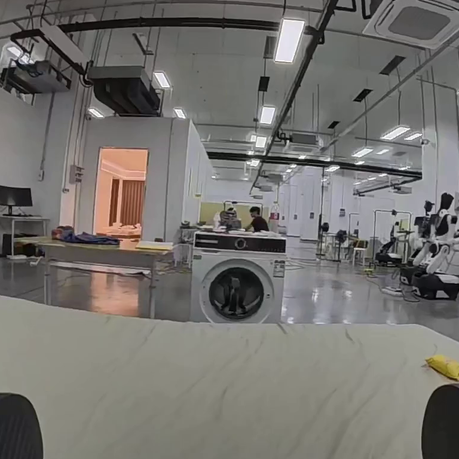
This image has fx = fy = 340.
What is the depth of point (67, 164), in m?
6.311
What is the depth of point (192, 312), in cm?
211.1
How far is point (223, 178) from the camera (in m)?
8.240
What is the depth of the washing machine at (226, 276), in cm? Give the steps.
Actual size ≈ 57.8 cm
Edges: (191, 276), (283, 278)
Apparent size = √((283 - 191)² + (278 - 276)²) = 92 px
Depth = focal length × actual size / apparent size = 340 × 57.8 / 92 = 213.6 cm
